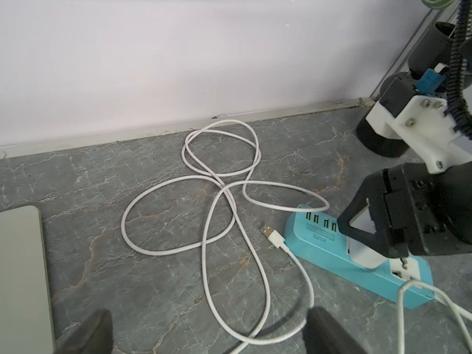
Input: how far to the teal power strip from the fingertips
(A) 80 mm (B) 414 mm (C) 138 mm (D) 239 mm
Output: (D) 239 mm
